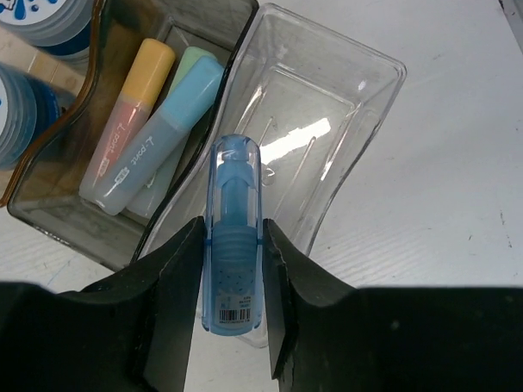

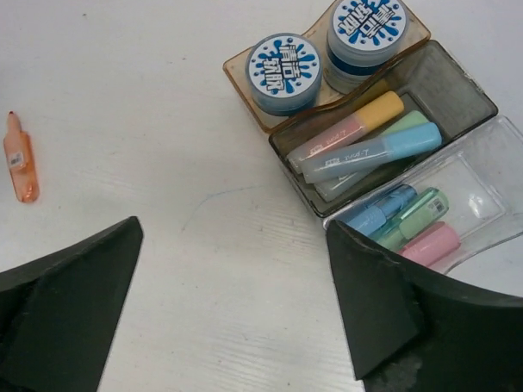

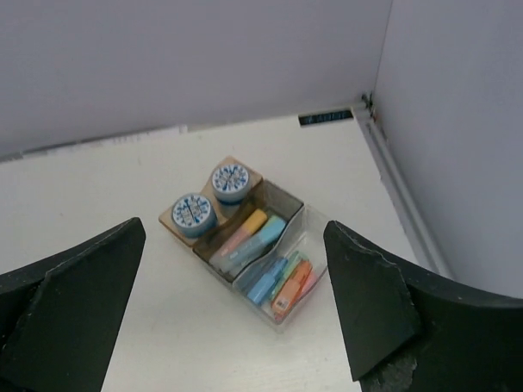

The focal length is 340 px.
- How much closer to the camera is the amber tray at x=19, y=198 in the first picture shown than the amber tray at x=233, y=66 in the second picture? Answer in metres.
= 0.11
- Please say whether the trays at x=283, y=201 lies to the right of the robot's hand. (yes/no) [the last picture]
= Yes
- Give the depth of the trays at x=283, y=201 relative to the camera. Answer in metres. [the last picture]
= 0.53
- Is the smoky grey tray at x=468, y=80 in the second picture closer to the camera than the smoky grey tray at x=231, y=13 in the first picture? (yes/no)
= No
